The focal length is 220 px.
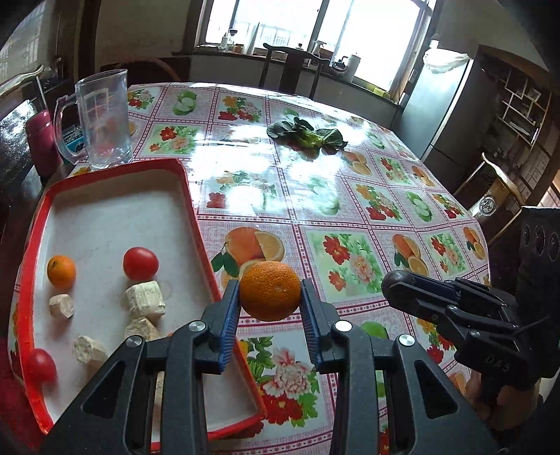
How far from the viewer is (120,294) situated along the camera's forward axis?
15.8cm

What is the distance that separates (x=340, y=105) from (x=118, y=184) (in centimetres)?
170.1

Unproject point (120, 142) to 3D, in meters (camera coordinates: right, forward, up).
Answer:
(-0.224, 0.250, 0.131)

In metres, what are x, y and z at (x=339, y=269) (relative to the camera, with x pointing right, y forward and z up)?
(0.082, 0.239, -0.046)

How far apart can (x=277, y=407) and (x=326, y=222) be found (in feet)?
0.757

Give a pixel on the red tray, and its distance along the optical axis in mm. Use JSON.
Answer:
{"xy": [188, 208], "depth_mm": 227}

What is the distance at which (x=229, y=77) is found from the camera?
4.109ft

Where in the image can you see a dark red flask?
(42, 142)

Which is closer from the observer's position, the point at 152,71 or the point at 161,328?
the point at 161,328

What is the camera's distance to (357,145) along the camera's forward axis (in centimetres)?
47.3

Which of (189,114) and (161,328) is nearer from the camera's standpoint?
(161,328)

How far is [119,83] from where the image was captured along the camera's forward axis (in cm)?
18.3

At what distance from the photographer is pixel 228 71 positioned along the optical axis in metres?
1.222

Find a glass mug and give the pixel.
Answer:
(103, 117)

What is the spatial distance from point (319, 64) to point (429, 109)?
2.961ft

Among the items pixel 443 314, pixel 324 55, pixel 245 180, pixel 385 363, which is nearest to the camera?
pixel 385 363

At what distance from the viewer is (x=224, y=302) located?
9.7 centimetres

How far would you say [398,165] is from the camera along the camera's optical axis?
480 mm

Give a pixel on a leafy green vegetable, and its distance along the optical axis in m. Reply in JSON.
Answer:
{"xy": [308, 137], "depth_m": 0.398}

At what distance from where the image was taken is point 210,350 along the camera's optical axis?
0.070 meters

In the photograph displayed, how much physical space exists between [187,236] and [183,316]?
0.087 meters
